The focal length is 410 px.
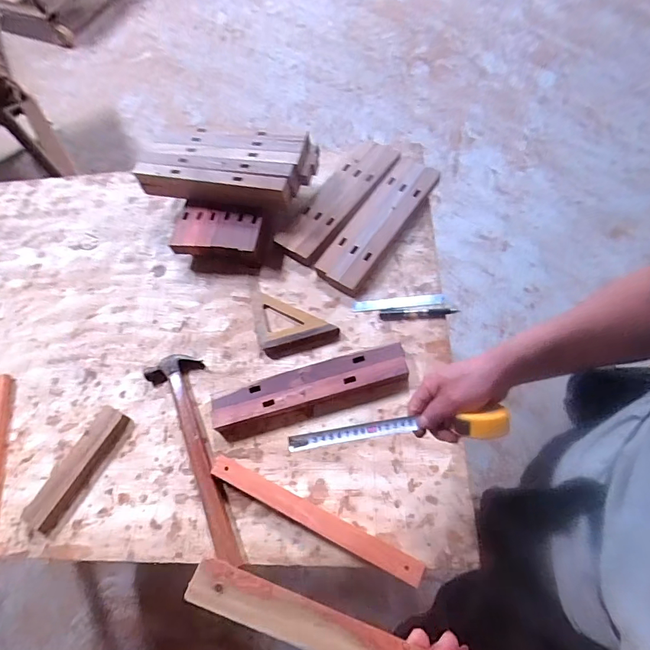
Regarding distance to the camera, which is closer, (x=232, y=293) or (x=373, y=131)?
(x=232, y=293)

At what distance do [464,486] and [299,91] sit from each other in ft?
6.829

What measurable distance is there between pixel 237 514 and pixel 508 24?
8.027 ft

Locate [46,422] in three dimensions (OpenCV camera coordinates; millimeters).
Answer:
(-490, 171, 717)

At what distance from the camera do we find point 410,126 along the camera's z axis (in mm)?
1910

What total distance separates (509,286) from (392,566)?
122.9 centimetres

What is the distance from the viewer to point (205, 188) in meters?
0.790

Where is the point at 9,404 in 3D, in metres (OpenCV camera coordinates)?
(-0.567, 0.143, 0.733)

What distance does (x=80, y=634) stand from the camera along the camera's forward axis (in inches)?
47.35

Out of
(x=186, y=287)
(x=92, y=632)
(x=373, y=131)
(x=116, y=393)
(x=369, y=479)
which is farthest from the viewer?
(x=373, y=131)

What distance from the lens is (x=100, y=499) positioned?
2.113ft

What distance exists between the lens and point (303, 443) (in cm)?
46.9

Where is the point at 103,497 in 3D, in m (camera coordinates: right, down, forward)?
(-0.351, 0.273, 0.646)

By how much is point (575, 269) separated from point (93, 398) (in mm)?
1558

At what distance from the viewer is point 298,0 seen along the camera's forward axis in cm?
229.1

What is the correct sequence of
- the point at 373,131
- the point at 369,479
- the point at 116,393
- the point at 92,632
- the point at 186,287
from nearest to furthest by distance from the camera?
the point at 369,479
the point at 116,393
the point at 186,287
the point at 92,632
the point at 373,131

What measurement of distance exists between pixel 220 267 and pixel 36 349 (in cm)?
38.3

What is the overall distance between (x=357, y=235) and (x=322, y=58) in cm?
178.6

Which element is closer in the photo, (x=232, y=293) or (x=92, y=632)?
(x=232, y=293)

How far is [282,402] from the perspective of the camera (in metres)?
0.654

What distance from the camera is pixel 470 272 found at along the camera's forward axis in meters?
1.540

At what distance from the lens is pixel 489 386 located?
460 millimetres

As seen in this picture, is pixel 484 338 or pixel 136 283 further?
pixel 484 338
